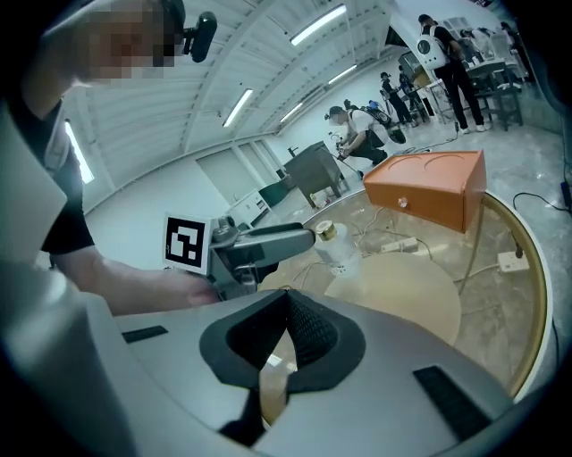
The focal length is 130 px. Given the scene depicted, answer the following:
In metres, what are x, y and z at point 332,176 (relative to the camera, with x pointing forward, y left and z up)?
(1.707, -0.611, 0.648)

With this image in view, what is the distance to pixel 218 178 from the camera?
3793mm

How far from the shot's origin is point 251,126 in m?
4.53

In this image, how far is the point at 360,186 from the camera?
5.300 ft

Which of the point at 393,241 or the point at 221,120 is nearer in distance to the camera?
the point at 393,241

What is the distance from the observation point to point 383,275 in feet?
1.24

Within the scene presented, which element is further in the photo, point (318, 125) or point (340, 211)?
point (318, 125)

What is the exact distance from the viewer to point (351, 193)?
63.48 inches

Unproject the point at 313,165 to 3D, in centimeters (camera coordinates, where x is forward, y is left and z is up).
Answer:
(161.9, -34.0, 74.9)

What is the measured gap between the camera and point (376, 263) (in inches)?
16.96

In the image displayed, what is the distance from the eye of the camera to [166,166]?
267.9 centimetres

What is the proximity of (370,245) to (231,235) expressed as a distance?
0.86m

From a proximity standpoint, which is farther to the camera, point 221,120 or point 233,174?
point 233,174

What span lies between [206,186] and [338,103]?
6.03 m

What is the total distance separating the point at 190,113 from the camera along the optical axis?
6.586 ft

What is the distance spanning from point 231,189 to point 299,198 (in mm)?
2327

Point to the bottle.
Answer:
[337,246]

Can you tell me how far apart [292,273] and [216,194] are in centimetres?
351.2
